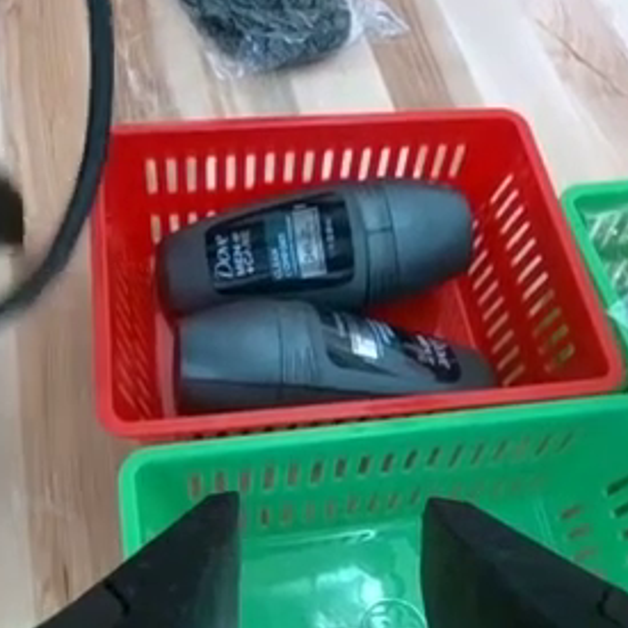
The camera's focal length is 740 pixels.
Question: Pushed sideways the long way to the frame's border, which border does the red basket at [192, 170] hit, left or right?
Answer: Right.

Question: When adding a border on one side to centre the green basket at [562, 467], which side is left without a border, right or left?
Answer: Left.

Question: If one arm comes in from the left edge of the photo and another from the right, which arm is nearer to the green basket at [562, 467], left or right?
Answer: Right.

